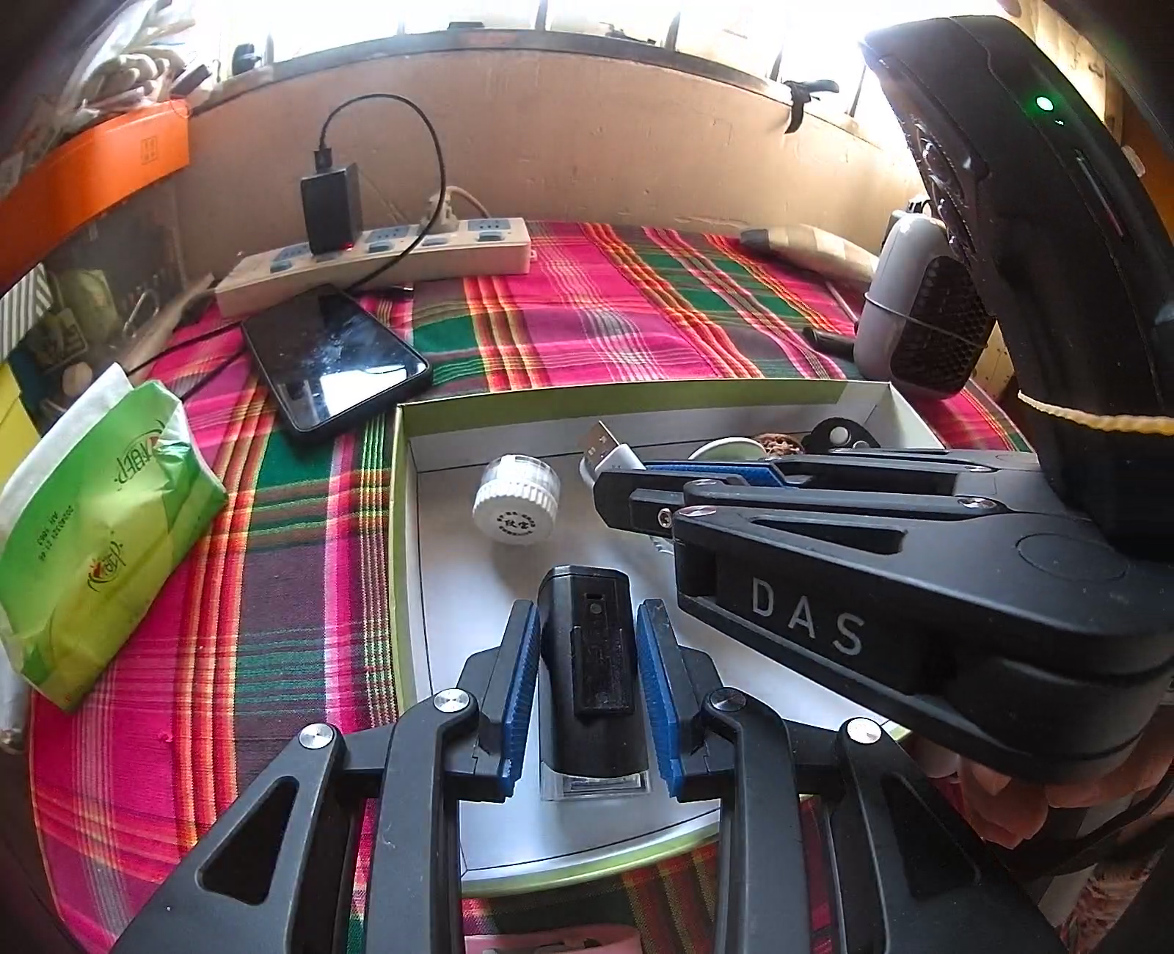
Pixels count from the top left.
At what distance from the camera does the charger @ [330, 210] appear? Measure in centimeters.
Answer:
Roughly 23.7 cm.
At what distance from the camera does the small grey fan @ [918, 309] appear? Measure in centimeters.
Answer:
Roughly 21.2 cm.
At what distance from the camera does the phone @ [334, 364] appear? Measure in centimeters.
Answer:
Roughly 19.8 cm.
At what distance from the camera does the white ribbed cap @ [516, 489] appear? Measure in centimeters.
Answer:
Roughly 13.5 cm.
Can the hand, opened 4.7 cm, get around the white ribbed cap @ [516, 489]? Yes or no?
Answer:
yes
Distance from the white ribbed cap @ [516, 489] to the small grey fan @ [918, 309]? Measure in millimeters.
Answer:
272 mm
